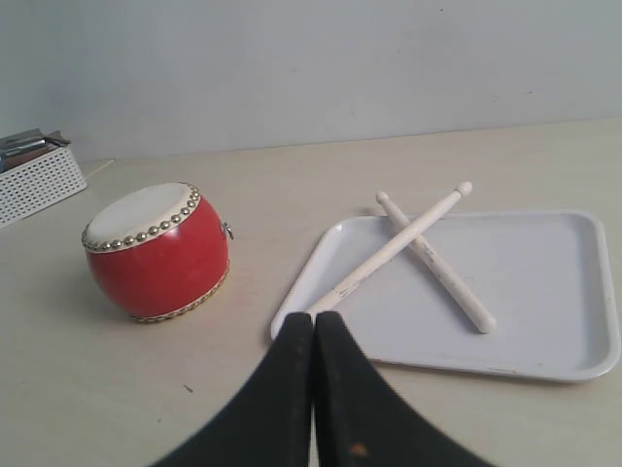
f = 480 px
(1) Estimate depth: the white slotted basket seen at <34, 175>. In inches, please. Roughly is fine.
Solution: The depth is 35in.
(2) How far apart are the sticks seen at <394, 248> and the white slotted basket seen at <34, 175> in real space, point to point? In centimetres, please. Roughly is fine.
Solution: I'd say 73cm.
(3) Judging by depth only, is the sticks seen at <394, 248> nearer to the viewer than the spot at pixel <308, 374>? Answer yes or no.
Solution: No.
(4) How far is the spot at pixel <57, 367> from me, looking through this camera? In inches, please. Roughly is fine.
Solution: 19in.
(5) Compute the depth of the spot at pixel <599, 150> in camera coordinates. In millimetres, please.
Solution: Depth: 538mm.
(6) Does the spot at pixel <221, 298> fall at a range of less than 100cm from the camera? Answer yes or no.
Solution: Yes.
